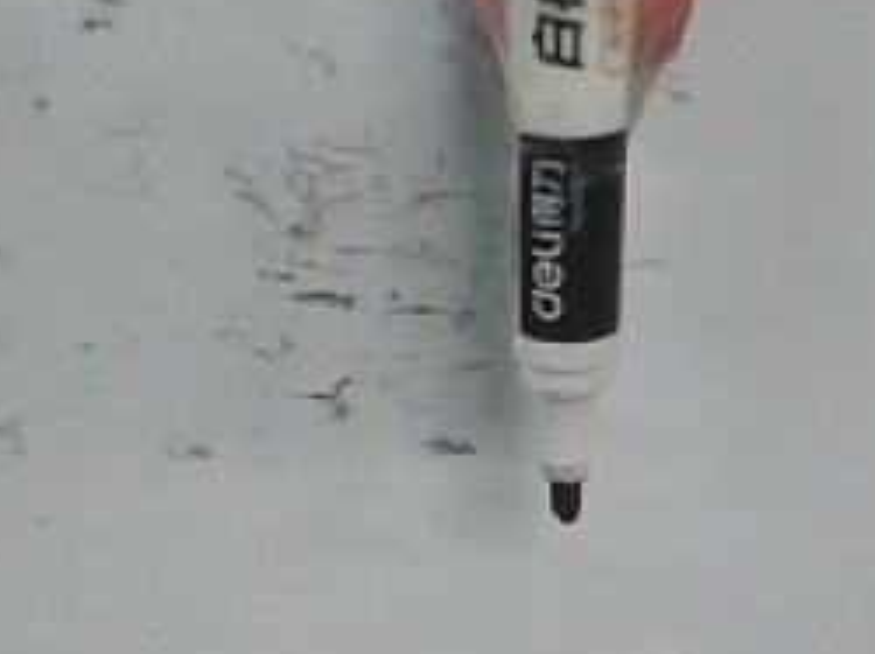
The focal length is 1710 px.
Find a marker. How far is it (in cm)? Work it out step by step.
Location: (582, 183)
Endpoints: (516, 125), (628, 125)
Apparent size = 628 - 516 = 112 px
Physical size ≈ 1.4 cm
Distance from the camera = focal length * physical size / apparent size = 1710 * 1.4 / 112 = 21.4 cm
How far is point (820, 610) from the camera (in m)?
0.280
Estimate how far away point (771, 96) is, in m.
0.241
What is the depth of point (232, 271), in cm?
25.0
